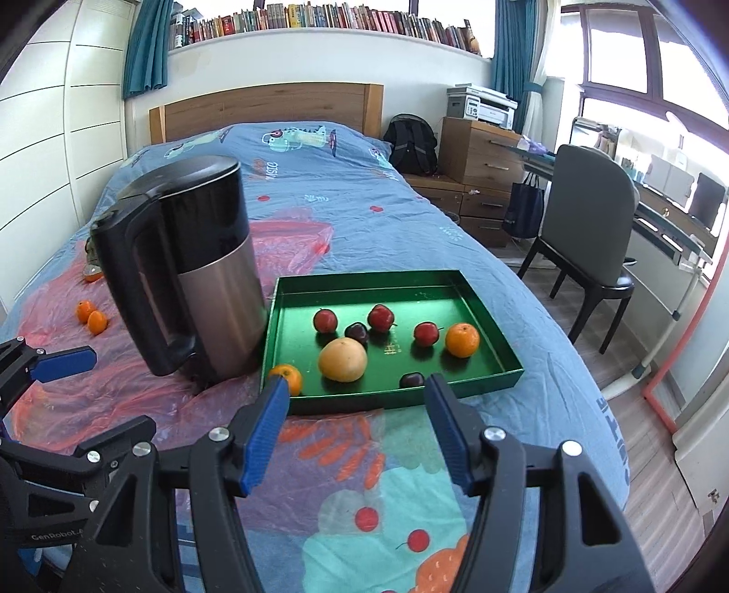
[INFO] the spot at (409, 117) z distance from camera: 150.2 cm
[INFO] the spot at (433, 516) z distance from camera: 18.8 cm
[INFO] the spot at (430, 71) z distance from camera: 133.2 cm
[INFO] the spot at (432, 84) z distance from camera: 139.5 cm
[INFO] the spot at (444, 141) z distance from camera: 159.6 cm
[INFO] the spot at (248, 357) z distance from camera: 30.6 cm
